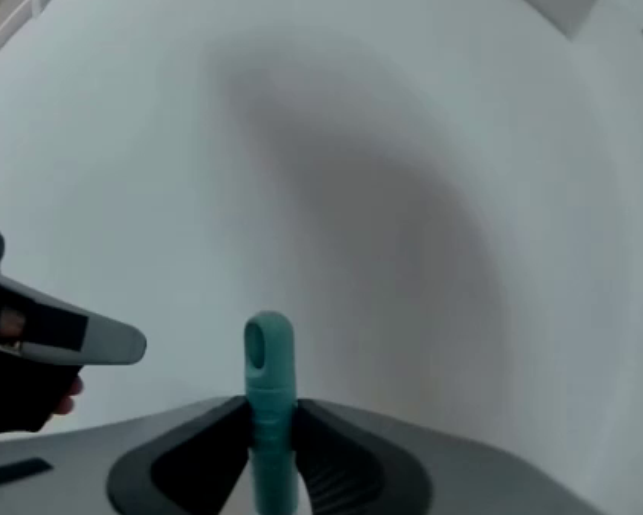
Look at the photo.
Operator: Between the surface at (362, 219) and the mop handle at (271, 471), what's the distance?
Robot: roughly 19.3 centimeters
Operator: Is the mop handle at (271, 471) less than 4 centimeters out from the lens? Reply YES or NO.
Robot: NO.
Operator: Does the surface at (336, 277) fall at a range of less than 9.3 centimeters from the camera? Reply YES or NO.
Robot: NO.
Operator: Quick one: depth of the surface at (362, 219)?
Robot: I'd estimate 20.7 centimeters.
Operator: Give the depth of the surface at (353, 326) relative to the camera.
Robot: Its depth is about 20.1 centimeters.
